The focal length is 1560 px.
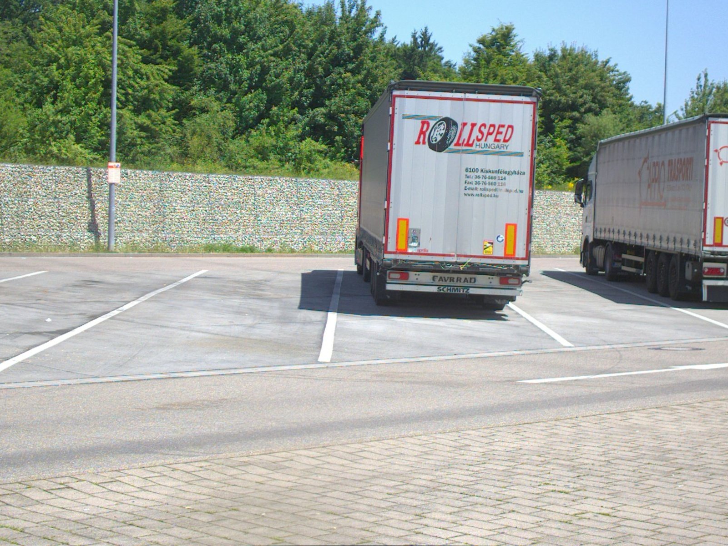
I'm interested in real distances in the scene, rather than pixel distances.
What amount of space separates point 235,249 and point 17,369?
33.4 meters

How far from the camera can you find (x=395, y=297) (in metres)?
29.1

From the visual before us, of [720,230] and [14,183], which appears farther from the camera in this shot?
[14,183]

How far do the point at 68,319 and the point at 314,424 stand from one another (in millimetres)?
11728

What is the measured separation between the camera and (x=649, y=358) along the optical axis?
20191 mm

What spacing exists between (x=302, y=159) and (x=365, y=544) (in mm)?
51340

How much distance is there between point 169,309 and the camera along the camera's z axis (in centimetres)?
2598

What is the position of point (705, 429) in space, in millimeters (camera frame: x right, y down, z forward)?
(2531, 1151, 11564)

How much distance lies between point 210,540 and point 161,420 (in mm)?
5569

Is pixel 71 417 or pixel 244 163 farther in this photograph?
pixel 244 163

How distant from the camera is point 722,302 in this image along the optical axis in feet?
113

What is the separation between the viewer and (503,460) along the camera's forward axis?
9818 millimetres

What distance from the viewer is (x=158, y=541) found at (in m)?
7.09

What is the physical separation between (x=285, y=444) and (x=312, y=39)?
49.2 m

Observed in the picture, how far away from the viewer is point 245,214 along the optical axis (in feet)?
172

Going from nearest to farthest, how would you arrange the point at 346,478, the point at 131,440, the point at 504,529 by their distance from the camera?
1. the point at 504,529
2. the point at 346,478
3. the point at 131,440

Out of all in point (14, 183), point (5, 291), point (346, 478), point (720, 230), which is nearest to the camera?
point (346, 478)

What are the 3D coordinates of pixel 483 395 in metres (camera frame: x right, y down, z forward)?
(1.14, 1.16, 14.95)

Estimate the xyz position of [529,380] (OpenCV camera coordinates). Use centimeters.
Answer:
(176, 114, 1659)

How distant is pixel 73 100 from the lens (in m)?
50.4

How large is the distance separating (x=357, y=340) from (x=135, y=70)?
3221 cm

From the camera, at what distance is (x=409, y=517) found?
311 inches

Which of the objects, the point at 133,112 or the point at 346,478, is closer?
the point at 346,478
